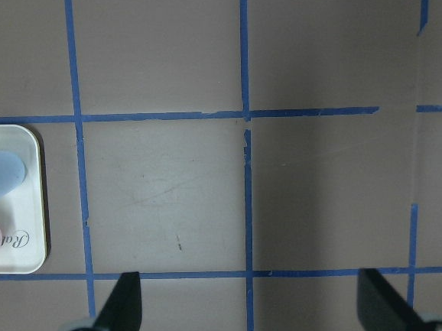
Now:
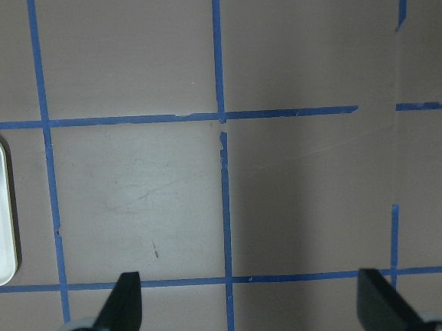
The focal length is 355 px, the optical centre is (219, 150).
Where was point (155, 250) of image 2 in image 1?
[179, 243]
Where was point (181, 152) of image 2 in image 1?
[206, 148]
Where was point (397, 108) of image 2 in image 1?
[417, 110]
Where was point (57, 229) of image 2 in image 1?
[86, 220]
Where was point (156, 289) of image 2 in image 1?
[179, 281]
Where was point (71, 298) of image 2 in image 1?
[96, 287]
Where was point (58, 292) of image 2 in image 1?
[84, 281]
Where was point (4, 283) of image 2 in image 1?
[34, 271]
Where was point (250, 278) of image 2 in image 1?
[270, 273]
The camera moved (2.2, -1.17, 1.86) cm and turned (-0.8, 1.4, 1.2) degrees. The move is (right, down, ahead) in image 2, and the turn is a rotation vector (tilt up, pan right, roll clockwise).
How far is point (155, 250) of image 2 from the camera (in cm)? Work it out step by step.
In image 1: (179, 243)
Lens distortion: small
Corrected for the turn = (179, 243) rotated by (0.8, -1.4, -1.2) degrees = (172, 239)
Parallax in x = 172 - 155 = 17 px
Pixels from centre = 172 - 219 = -47 px
Depth = (focal length * move right - pixels from centre * move ahead) / parallax = (355 * 2.2 - (-47) * 1.86) / 17 = (781 - (-87.42)) / 17 = 868.42 / 17 = 51.1 cm
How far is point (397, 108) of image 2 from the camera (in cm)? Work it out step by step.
In image 1: (417, 110)
Lens distortion: small
Corrected for the turn = (417, 110) rotated by (0.8, -1.4, -1.2) degrees = (405, 102)
Parallax in x = 405 - 397 = 8 px, too small to triangulate
Depth ~ 48.4 cm
